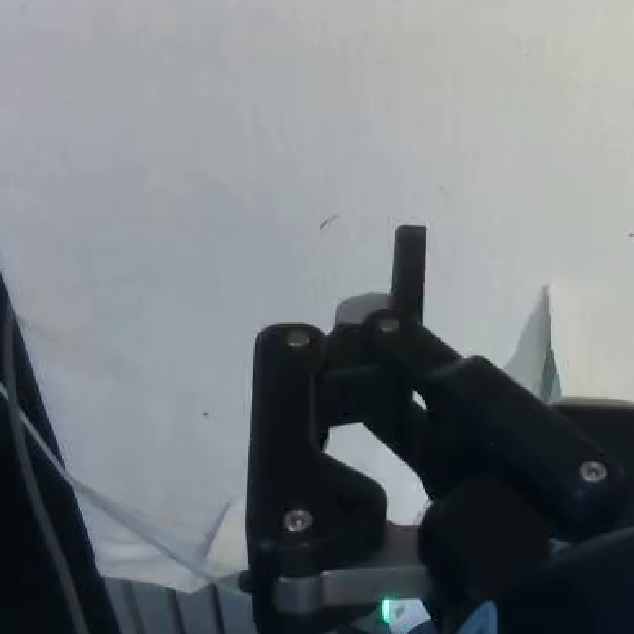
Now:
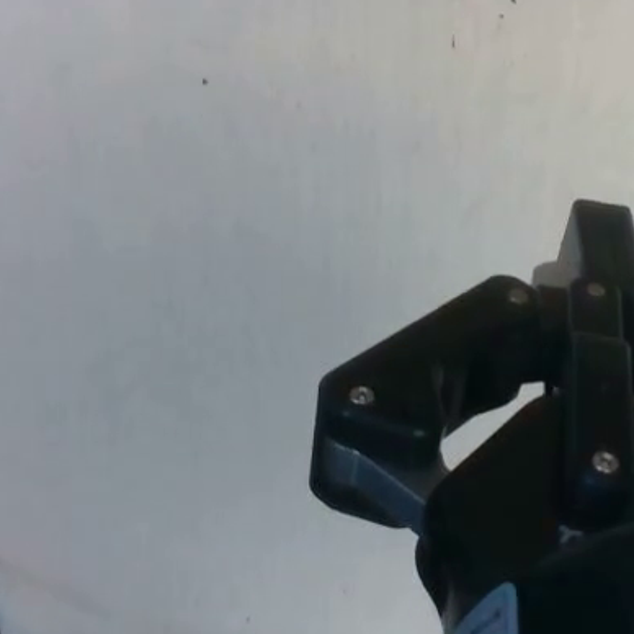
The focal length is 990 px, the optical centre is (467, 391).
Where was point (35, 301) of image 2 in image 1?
[53, 79]
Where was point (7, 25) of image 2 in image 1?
out of view
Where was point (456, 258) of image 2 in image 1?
[441, 28]
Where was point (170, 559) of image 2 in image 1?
[193, 333]
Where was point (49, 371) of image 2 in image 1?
[71, 150]
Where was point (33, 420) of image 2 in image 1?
[60, 199]
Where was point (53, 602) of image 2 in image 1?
[90, 375]
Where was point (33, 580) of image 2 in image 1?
[70, 355]
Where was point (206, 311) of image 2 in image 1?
[211, 86]
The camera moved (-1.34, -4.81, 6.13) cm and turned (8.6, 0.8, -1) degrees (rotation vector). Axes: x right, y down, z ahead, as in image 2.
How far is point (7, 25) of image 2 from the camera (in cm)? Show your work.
Same point in image 1: out of view, so can't triangulate
Estimated depth ≈ 44.5 cm
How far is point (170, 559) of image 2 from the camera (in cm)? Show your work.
Same point in image 1: (193, 333)
Lens distortion: small
With the camera's turn undone = (193, 333) rotated by (-8.6, -0.8, 1) degrees = (177, 477)
Disparity in y = 477 - 559 = -82 px
Pixels from centre = 477 - 391 = 86 px
Depth = (focal length · move down - pixels from centre · move ahead) / disparity = (990 · (-4.81) - 86 · 6.13) / (-82) = (-4761.9 - 527.18) / (-82) = -5289.08 / (-82) = 64.5 cm
